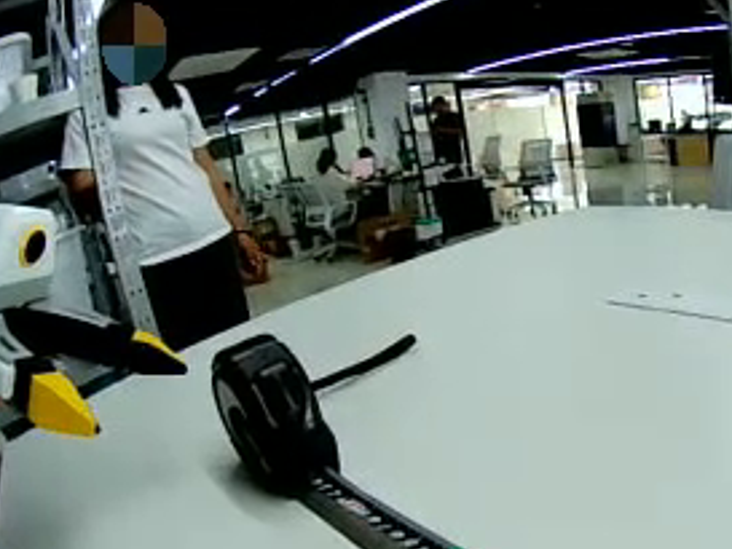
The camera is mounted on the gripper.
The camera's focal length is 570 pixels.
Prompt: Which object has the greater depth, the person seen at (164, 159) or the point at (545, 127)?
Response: The point at (545, 127)

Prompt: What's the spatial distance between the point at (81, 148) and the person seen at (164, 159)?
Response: 0.23 metres

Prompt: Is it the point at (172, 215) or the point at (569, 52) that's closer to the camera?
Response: The point at (172, 215)

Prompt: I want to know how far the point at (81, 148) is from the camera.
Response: 1.29 metres

